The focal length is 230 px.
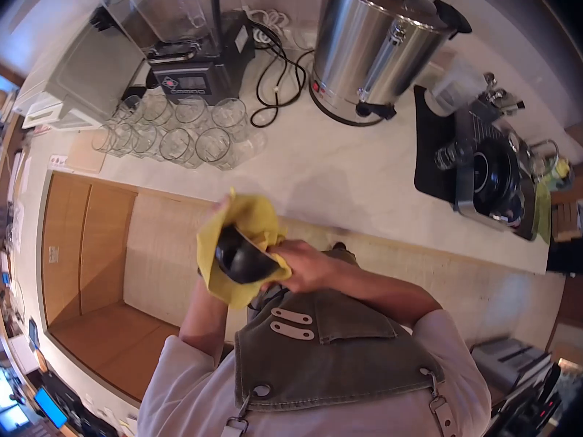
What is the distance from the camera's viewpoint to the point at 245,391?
0.593 ft

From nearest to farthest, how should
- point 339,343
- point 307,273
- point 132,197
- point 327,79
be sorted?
point 339,343
point 307,273
point 327,79
point 132,197

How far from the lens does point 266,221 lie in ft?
1.008

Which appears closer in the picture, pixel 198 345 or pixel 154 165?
pixel 198 345

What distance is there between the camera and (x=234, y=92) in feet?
1.756

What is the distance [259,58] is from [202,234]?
0.631 metres

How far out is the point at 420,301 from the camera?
0.351 m

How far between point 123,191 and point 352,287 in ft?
5.080

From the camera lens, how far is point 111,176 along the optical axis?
1.907 ft

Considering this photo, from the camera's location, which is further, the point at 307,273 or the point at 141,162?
the point at 141,162

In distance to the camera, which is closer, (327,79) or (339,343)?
(339,343)

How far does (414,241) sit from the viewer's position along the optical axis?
1.896 feet

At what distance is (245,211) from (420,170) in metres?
0.553

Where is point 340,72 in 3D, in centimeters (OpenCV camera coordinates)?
(12.3, -35.3, 45.0)

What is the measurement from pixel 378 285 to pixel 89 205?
1508mm

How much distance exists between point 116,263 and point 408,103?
6.296 feet

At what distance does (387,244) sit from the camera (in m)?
1.436

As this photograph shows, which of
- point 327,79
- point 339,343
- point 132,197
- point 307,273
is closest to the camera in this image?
point 339,343

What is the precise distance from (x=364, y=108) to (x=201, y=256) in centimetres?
40.2

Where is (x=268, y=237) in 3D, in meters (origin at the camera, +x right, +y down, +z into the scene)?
(-0.031, 0.026, 0.297)

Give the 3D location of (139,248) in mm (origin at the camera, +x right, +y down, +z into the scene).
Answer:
(-1201, 240, 1477)

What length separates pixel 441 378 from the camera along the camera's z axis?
167 millimetres

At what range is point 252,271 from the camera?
306 millimetres
